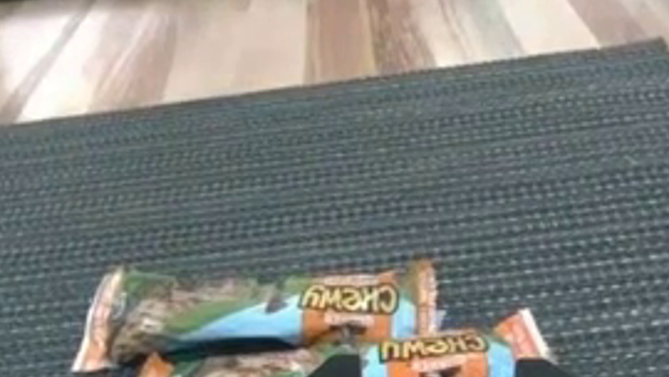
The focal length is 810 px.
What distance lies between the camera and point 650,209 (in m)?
0.332

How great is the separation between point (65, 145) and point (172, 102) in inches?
2.67

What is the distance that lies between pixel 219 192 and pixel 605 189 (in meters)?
0.181

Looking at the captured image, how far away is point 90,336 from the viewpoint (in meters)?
0.307

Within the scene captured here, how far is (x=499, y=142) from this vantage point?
39.7 centimetres

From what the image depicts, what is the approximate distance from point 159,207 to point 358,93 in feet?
0.454

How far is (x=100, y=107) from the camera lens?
0.506 meters

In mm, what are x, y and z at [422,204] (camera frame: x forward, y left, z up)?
(360, -40, -8)

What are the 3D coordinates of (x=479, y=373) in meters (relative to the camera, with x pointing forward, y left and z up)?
(0.239, -0.044, -0.056)

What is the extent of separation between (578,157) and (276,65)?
22.0cm

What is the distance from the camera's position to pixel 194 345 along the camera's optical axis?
283mm

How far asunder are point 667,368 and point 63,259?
258 millimetres

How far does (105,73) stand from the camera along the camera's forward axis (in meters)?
0.554

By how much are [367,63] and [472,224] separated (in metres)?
0.191

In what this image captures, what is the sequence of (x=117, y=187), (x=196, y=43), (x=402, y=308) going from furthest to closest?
(x=196, y=43), (x=117, y=187), (x=402, y=308)

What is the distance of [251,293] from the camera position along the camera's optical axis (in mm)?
288

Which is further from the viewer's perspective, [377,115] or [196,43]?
[196,43]

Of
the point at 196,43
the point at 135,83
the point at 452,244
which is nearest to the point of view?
the point at 452,244

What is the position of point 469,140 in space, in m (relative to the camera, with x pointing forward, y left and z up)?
(0.404, -0.068, 0.024)

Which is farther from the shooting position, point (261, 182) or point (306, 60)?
point (306, 60)

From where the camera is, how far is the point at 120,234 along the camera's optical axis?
377mm

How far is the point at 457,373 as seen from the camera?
24.0 cm

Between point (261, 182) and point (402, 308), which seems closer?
point (402, 308)
